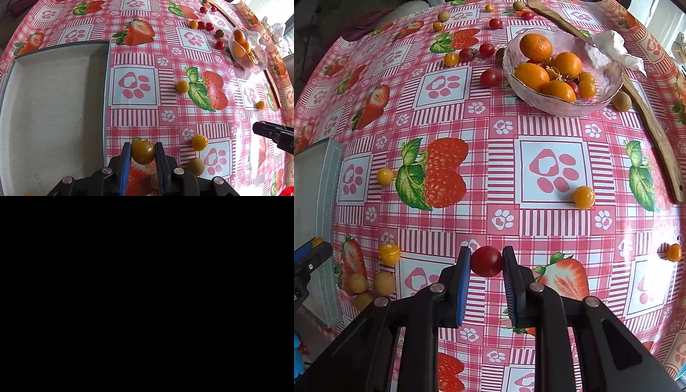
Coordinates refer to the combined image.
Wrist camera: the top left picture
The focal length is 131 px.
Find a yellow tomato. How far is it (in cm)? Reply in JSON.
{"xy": [143, 152], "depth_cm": 10.8}
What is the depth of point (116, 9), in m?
0.238
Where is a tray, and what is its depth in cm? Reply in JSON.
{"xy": [57, 103], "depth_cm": 16.7}
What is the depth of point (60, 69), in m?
0.182
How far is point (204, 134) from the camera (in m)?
0.183
